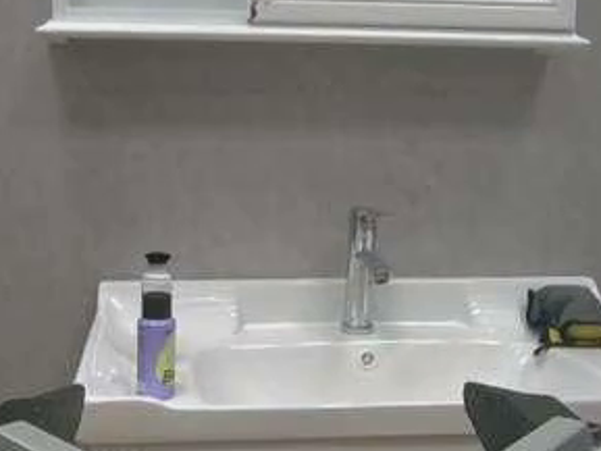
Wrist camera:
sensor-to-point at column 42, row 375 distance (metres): 1.29
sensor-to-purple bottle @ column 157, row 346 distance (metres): 0.93
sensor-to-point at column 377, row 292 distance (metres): 1.33
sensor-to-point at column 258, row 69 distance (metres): 1.26
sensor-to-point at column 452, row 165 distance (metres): 1.34
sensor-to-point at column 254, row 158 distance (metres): 1.29
